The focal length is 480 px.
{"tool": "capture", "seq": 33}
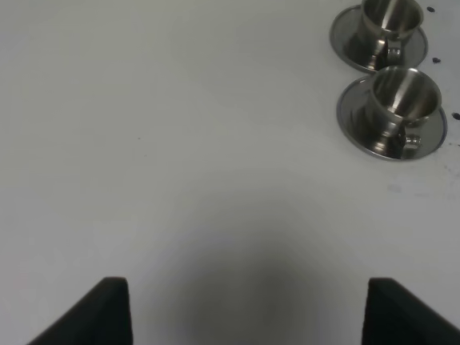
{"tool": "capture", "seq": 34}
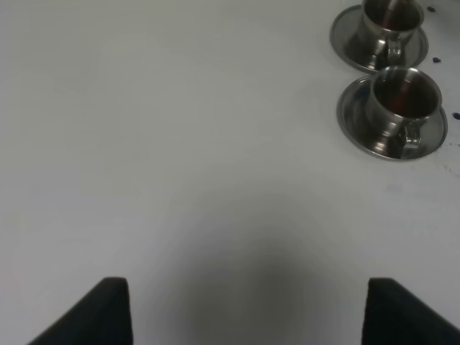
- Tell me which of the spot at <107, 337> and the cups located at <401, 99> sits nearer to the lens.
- the spot at <107, 337>
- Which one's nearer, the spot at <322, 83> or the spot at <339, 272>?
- the spot at <339, 272>
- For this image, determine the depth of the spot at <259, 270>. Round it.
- 39 centimetres
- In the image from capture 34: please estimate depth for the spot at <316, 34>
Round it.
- 56 centimetres
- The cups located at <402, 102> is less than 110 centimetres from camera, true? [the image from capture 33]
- yes
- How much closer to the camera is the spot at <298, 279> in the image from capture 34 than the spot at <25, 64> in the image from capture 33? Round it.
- 11 centimetres
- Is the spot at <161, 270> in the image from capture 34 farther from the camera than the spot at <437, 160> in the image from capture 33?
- no
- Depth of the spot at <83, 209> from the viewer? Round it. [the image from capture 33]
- 41 centimetres
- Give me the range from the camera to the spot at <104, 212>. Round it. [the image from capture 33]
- 41 centimetres
